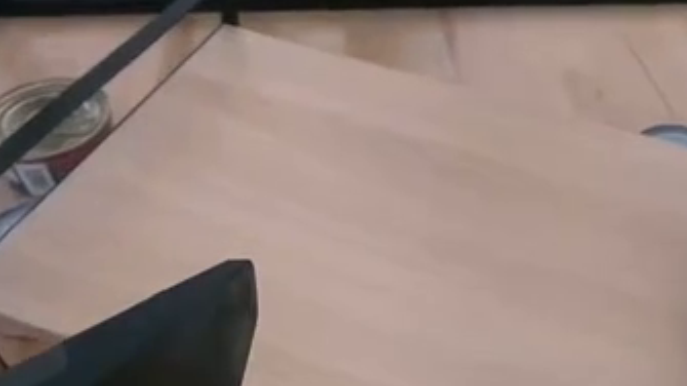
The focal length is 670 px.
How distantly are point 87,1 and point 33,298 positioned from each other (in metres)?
0.467

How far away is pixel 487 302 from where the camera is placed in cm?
24.7

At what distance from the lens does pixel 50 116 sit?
0.277 m

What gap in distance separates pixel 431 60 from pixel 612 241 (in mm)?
371

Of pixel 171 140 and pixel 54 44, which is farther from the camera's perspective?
pixel 54 44

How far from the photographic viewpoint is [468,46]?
62.6 centimetres

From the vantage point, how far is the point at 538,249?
0.868 feet

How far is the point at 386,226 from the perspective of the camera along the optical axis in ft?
0.897

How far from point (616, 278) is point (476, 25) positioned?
0.443 m

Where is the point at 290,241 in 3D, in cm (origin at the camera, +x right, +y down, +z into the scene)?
(-2.0, 1.9, 26.9)

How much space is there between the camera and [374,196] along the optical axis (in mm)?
285

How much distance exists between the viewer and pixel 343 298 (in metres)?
0.250

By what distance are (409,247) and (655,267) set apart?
101mm

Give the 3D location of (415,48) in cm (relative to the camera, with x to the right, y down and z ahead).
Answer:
(6.9, -13.7, 62.3)

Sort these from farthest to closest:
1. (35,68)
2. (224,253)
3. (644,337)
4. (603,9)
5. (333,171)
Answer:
(603,9) > (35,68) > (333,171) > (224,253) > (644,337)

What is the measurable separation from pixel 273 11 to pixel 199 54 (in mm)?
319

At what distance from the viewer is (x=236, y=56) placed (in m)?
0.359

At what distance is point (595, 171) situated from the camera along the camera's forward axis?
29.6 centimetres

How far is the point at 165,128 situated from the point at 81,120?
0.200 m

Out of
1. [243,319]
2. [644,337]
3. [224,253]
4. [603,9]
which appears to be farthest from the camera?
[603,9]

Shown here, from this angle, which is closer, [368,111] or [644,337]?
[644,337]

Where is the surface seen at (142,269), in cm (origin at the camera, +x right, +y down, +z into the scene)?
(-7.4, 2.9, 26.1)

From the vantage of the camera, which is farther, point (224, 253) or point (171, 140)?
point (171, 140)
